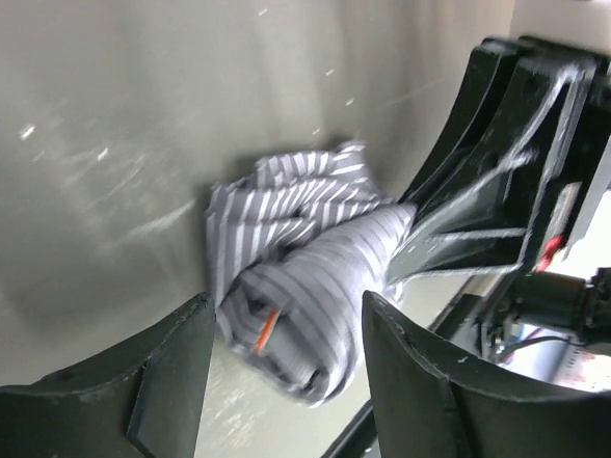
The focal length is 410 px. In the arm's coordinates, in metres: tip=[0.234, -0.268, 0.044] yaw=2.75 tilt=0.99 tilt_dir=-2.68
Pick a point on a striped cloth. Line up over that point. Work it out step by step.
Striped cloth: pixel (293, 269)
Going straight down, the gripper lands at: (272, 297)
Offset right in the picture ≈ 0.010 m
Offset up in the picture ≈ 0.009 m
Picture right, in the arm's axes = (cos(yaw), sin(yaw)) = (cos(2.75), sin(2.75)) = (-0.924, 0.382)
Picture up, in the arm's axes = (-sin(yaw), cos(yaw)) = (-0.382, -0.924)
Move = offset right × picture right + offset up × picture up = 0.010 × (-0.924, 0.382) + 0.009 × (-0.382, -0.924) = (-0.013, -0.004) m
Target = tip + move = (0.234, -0.268) + (-0.013, -0.004) = (0.221, -0.272) m
Length of the move = √((-0.013)² + (-0.004)²) = 0.014 m
Lined up to begin with (within 0.02 m)? 0.014 < 0.02, so yes
